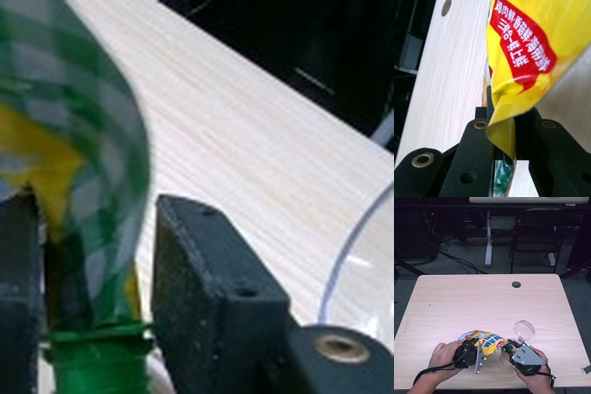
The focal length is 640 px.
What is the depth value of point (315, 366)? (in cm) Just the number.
7.3
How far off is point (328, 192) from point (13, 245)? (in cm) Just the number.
40.0
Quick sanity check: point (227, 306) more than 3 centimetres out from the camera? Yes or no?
yes
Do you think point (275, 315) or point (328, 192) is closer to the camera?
point (275, 315)
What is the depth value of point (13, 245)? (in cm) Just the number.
8.4
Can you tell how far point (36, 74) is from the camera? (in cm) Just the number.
9.7
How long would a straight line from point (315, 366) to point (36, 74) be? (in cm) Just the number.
5.8
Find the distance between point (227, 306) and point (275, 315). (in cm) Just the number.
0.6
